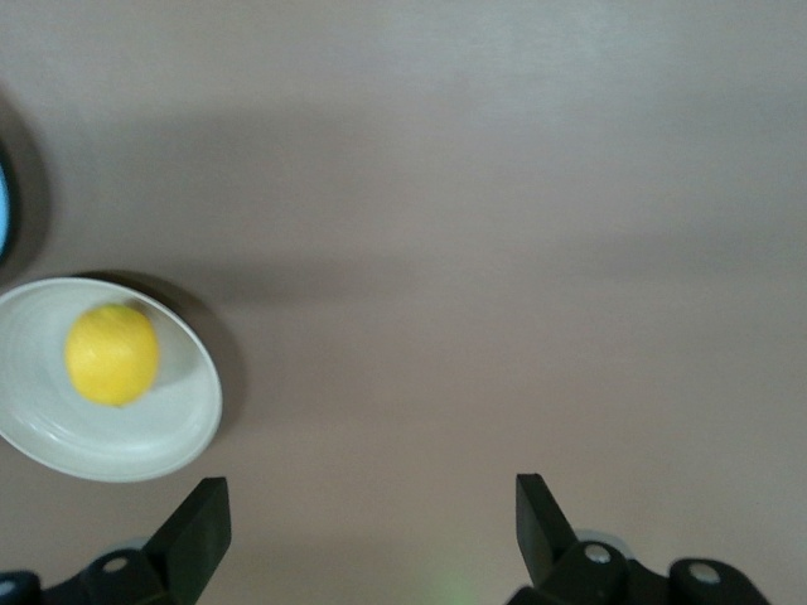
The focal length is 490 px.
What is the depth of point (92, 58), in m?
0.33
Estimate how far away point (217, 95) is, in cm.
34.3
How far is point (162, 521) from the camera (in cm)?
50.3
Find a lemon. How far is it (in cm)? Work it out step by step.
Pixel: (111, 354)
Edges: (112, 304), (112, 406)
Size in the image = 406 - 304 = 102 px
Actual size ≈ 8.1 cm
Distance from the camera = focal length * actual size / size in the image = 490 * 8.1 / 102 = 38.9 cm
